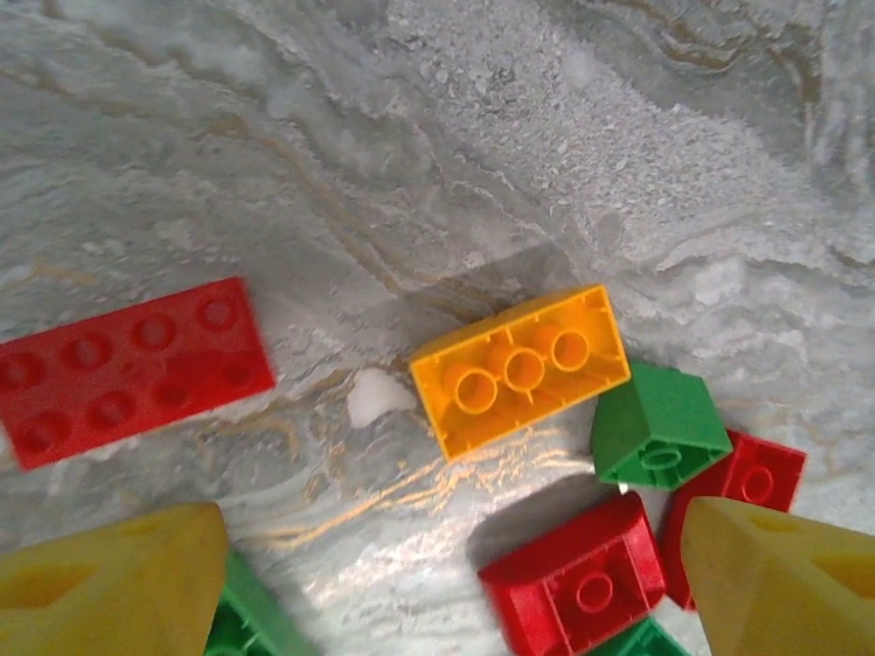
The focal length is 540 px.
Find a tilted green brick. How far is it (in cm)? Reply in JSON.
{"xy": [656, 425], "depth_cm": 16.4}
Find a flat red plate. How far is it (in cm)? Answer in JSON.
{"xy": [130, 366], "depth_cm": 13.4}
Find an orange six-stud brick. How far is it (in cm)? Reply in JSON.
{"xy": [522, 369], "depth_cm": 16.3}
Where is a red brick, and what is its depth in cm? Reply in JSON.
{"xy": [585, 582], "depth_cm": 17.3}
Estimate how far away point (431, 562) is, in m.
0.181
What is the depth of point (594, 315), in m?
0.164
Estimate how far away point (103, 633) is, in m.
0.062
